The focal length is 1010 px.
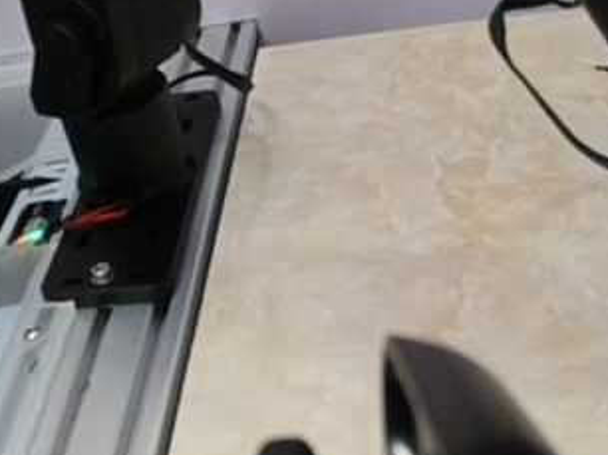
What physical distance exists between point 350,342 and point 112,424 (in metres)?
0.111

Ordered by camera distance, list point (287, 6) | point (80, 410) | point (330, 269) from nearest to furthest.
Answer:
point (80, 410)
point (330, 269)
point (287, 6)

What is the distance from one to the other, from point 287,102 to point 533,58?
15.9 cm

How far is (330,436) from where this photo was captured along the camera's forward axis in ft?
1.337

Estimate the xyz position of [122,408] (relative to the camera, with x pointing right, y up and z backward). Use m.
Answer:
(-0.080, -0.080, -0.438)

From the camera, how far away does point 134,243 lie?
0.525m

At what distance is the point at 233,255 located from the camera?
1.701ft

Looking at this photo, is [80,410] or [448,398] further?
[80,410]

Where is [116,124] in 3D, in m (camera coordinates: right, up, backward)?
(-0.099, 0.054, -0.526)

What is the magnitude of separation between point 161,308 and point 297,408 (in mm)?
105

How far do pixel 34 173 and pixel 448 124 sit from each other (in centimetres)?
25.7

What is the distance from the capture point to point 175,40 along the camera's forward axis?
0.515m

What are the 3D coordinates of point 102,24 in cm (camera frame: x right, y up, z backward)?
(-9.6, 9.7, -47.2)

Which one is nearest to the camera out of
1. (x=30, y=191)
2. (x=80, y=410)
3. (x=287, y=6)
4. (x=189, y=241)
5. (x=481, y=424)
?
(x=481, y=424)

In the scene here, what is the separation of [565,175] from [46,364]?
28.1cm

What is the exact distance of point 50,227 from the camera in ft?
1.873

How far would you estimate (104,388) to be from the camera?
1.478 feet

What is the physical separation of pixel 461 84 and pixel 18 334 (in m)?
0.307

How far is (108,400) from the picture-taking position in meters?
0.444

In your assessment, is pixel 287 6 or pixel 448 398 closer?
pixel 448 398

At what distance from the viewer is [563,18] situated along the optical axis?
2.194 feet

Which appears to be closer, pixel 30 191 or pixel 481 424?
pixel 481 424

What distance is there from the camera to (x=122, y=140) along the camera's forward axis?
532 millimetres
